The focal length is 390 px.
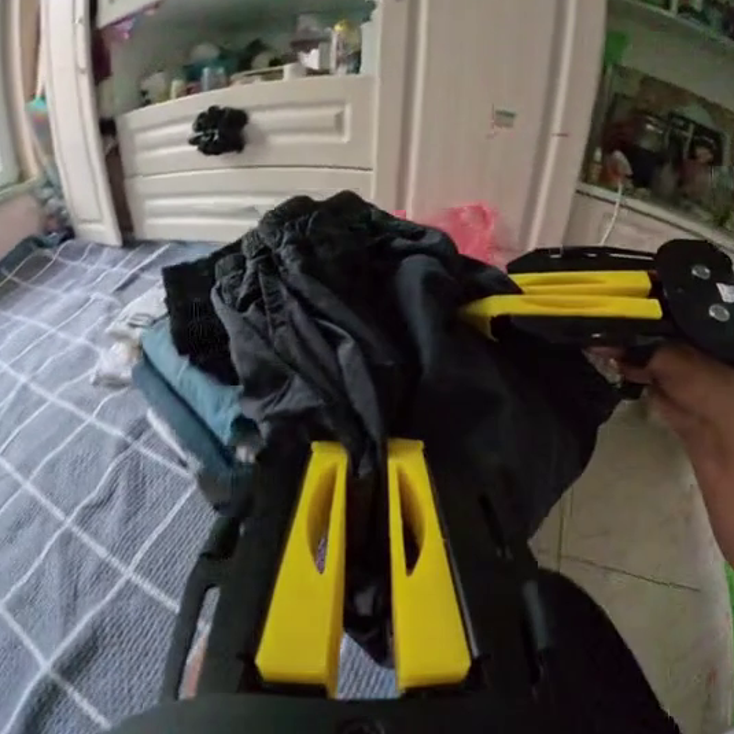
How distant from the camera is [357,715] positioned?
4.1 centimetres

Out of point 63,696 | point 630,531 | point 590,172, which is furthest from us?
point 630,531

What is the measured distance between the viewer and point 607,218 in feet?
2.606

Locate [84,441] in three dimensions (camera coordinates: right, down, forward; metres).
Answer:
(-0.541, 0.118, 0.610)

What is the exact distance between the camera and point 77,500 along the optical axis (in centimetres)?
51.0

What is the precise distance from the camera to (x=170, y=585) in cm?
42.2

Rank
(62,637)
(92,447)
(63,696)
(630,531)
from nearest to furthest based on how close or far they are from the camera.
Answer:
(63,696) < (62,637) < (92,447) < (630,531)

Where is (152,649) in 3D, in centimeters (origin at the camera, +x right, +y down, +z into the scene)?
(-27.4, 33.8, 34.7)

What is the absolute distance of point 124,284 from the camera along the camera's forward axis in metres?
1.120

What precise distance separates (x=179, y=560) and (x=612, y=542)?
123.5cm

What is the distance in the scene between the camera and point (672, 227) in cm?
73.5

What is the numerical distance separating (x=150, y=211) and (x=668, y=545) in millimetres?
2178

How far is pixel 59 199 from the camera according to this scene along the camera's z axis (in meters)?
1.346

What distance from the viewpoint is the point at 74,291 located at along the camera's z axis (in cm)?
111.1

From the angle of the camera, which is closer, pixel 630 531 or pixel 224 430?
pixel 224 430

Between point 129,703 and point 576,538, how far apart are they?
120.8 centimetres

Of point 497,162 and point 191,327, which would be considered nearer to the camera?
point 191,327

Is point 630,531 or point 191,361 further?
point 630,531

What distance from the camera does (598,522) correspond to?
41.67 inches

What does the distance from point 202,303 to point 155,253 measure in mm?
1038

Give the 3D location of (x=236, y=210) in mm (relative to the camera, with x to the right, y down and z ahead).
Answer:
(-396, -494, 1122)

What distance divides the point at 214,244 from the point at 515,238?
93.3 centimetres

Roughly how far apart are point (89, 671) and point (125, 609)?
10.1 cm
